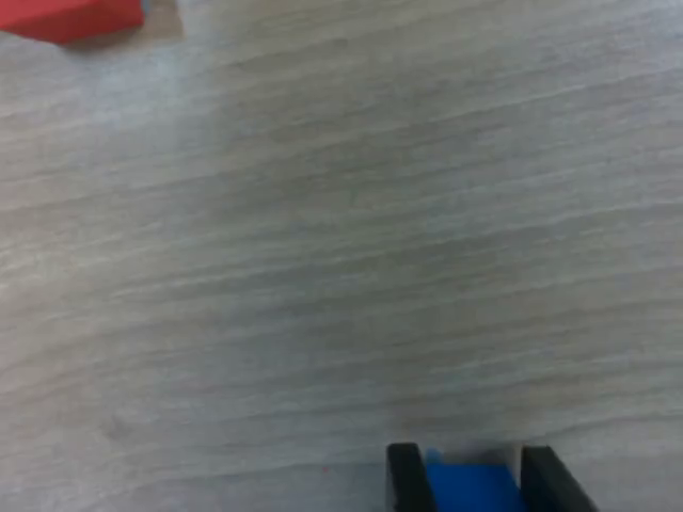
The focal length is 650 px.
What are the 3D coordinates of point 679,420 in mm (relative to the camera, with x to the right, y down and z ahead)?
(85, 41, 165)

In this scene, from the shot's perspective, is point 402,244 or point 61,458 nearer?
point 402,244

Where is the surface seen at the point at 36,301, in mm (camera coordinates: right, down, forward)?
(-82, 12, 179)

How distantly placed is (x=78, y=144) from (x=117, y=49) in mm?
26

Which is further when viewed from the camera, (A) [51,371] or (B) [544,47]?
(A) [51,371]

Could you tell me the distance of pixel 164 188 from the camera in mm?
169

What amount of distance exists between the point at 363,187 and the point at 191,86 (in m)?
0.049

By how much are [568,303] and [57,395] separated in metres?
0.140

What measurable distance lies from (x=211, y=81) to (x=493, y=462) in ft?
0.398

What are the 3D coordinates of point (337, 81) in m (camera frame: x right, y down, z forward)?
(-0.001, -0.043, 0.159)

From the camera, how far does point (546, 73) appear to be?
15.3 centimetres

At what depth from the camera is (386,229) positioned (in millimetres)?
164

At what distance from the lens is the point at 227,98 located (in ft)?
0.532

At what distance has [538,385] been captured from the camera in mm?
167

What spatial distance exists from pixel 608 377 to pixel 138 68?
0.140 m

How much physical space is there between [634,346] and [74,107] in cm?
15.3

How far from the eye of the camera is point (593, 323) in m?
0.163

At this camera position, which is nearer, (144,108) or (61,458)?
(144,108)

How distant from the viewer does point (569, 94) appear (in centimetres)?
15.3

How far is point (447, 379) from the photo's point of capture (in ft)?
0.557

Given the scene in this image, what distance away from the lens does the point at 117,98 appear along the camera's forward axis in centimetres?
16.5
